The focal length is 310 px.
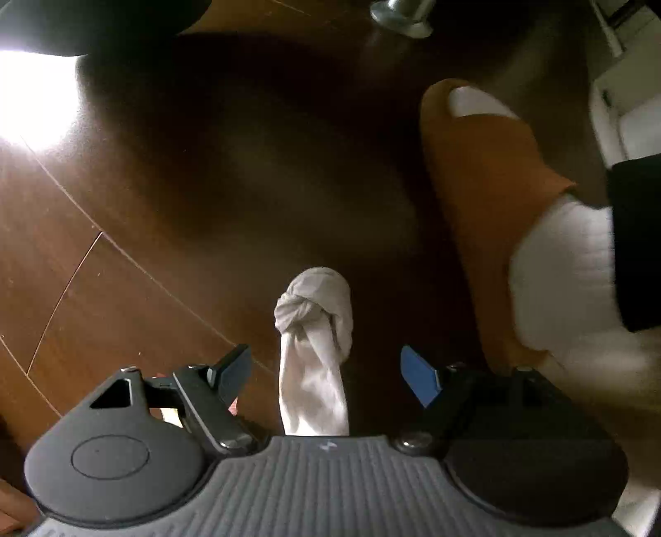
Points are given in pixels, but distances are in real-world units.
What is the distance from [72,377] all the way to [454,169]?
0.33m

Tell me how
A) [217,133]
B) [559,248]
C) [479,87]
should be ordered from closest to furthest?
[559,248] < [217,133] < [479,87]

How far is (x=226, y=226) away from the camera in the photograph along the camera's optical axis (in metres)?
0.19

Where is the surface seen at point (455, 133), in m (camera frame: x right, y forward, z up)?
(0.098, 0.207, 0.109)

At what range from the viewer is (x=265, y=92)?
0.691ft

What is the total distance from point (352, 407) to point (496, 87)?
1.188 ft

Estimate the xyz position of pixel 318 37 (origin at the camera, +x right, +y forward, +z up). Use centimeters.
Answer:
(-0.9, 22.6, 22.0)

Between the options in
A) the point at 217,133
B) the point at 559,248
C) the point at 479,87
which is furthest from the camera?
the point at 479,87

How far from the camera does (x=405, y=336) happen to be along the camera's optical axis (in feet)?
0.68

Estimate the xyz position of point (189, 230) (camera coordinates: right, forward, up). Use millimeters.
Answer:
(-91, 189, 29)

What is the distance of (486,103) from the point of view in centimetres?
20.5

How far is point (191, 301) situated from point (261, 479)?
15.6cm

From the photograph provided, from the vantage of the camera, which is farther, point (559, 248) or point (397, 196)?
point (397, 196)

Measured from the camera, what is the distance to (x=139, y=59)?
0.19 meters

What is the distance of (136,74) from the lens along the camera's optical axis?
19.2 centimetres

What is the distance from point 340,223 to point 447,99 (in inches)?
5.50

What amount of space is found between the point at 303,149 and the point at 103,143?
164 mm

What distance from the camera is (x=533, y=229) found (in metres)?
0.17

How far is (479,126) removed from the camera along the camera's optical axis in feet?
0.65

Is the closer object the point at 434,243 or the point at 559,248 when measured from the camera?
the point at 559,248

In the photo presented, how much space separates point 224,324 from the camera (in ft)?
0.61

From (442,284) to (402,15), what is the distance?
11.72 inches
